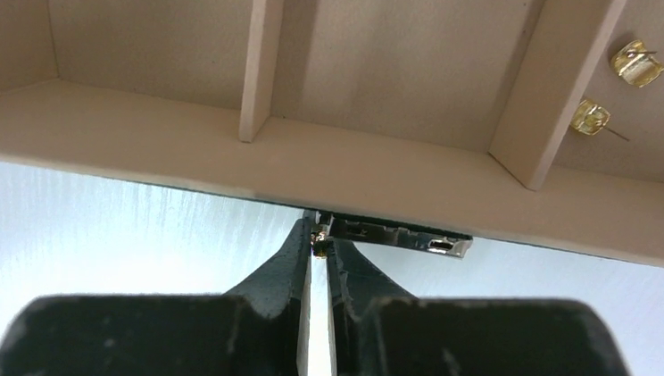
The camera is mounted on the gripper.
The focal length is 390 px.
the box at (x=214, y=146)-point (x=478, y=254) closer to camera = box at (x=214, y=146)
